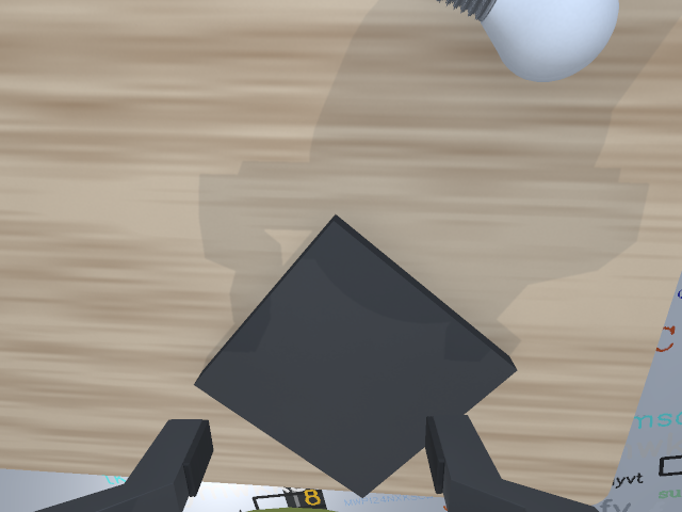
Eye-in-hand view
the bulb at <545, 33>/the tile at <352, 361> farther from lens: tile
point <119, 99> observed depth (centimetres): 11.9
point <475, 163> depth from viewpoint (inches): 4.7
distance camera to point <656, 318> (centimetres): 13.3
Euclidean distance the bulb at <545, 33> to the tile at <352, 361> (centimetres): 10.2
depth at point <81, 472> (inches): 6.7
